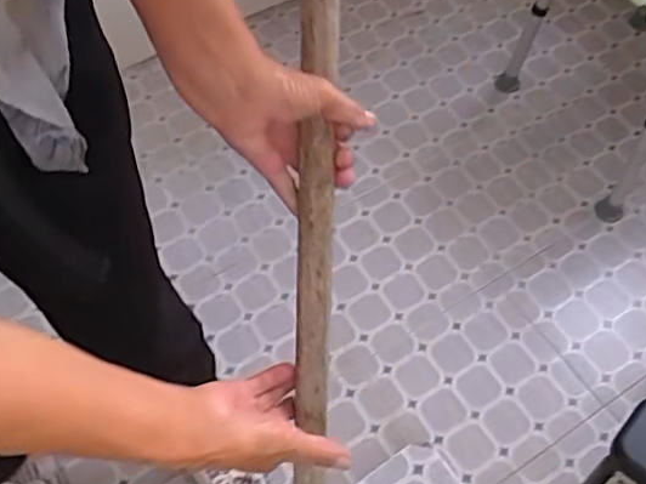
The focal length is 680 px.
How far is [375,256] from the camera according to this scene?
1300mm

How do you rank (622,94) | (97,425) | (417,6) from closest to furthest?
(97,425), (622,94), (417,6)

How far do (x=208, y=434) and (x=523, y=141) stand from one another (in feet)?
3.881

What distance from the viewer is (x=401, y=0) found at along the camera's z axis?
1.757 metres

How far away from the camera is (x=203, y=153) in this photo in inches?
58.14

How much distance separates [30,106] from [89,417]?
0.684ft

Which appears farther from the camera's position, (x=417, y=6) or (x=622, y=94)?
(x=417, y=6)

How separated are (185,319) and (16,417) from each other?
0.451 m

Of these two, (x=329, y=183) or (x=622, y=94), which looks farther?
(x=622, y=94)

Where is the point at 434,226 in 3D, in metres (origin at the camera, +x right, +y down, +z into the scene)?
(0.223, -0.031, 1.335)

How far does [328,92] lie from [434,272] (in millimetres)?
802

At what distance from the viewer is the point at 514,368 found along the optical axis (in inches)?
45.71

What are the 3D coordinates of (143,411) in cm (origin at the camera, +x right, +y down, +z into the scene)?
(-11.3, 10.9, 44.9)

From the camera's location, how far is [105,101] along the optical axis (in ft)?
1.887

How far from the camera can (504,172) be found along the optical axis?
4.672 ft

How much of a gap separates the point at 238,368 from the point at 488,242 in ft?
1.737

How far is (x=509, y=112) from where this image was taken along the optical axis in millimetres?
1503

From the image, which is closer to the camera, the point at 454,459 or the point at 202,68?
the point at 202,68

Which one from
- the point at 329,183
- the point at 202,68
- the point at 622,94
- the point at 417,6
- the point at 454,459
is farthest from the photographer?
the point at 417,6

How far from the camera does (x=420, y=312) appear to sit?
1229 mm

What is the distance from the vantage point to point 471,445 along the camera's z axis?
42.84 inches

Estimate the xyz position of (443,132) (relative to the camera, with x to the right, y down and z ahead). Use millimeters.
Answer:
(270, -241, 1496)

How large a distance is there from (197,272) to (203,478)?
0.411 metres
